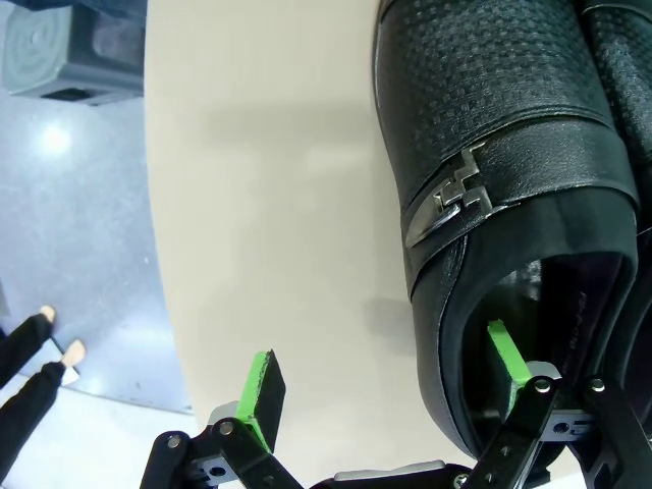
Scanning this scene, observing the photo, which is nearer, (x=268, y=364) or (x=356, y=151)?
(x=268, y=364)

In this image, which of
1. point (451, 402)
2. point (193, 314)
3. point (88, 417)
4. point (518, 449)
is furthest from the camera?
point (88, 417)

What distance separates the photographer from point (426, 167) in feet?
0.378

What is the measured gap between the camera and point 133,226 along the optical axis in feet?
3.656

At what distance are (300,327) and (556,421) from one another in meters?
0.141

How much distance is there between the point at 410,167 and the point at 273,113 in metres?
0.076

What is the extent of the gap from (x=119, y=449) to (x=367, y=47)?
77.77 inches

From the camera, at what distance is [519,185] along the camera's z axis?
0.089 metres

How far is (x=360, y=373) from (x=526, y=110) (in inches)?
6.59

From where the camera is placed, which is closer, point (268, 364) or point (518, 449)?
point (518, 449)

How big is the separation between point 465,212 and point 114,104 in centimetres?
125.2

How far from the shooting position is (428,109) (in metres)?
0.114

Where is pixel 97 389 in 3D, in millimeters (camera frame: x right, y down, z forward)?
(-1093, 587, 1392)

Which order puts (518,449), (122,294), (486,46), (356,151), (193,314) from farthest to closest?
(122,294) → (193,314) → (356,151) → (486,46) → (518,449)

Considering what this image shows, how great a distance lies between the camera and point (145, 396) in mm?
1385

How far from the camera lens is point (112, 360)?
1.328 m

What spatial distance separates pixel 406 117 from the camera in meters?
0.124

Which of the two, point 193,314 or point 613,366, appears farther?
point 193,314

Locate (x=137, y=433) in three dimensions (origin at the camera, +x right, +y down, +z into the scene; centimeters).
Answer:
(-90.5, 78.6, 140.6)

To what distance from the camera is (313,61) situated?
0.500 feet

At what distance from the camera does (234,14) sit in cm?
14.4

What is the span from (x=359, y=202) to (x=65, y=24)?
844mm

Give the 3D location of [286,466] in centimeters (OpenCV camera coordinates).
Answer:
(-3.5, 15.3, 24.7)
